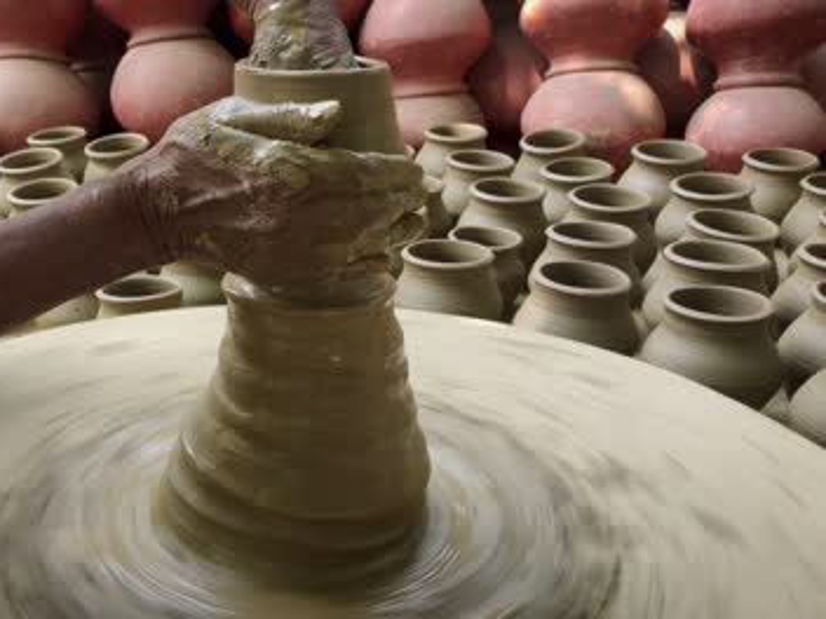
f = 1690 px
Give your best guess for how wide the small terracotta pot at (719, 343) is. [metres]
0.095 metres or so.

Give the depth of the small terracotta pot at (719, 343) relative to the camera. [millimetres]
Estimated at 1208 millimetres.

